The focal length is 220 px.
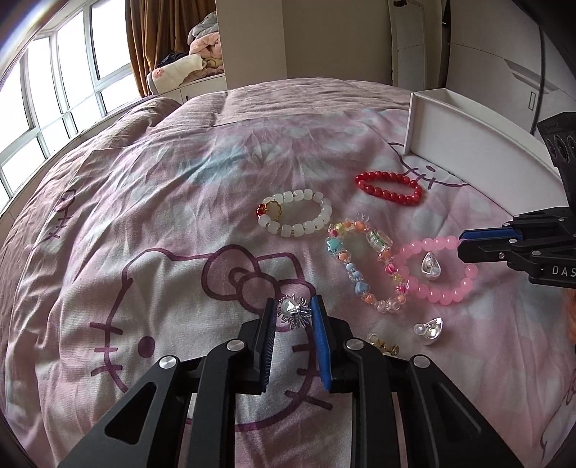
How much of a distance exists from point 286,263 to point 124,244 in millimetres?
143

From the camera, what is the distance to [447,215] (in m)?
0.20

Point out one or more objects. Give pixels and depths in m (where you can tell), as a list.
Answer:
- red bead bracelet [389,187]
- pink Hello Kitty bedspread [162,215]: 0.181 m
- white bead bracelet [295,212]
- multicoloured bead bracelet [364,262]
- white open box [478,140]
- small silver spider-shaped charm [293,310]: 0.126 m

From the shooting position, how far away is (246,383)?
66 mm

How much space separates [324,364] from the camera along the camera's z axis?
0.250ft

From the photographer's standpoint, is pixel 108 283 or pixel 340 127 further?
pixel 340 127

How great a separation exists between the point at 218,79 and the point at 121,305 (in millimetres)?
1708

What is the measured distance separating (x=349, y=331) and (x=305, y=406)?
5.2cm

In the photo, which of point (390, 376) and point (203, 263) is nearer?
point (390, 376)

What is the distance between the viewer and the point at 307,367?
0.11 meters

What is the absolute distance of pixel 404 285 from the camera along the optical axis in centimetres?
15.8

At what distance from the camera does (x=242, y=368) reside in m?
0.07

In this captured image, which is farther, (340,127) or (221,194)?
(340,127)

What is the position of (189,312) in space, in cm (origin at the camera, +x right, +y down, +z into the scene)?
(-6.5, 4.1, 12.8)

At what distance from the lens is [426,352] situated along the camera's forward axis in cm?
12.2

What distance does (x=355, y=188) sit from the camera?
0.23 metres

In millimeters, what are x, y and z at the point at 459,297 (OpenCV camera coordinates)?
(144, 42, 146)

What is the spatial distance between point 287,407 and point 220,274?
9.6cm
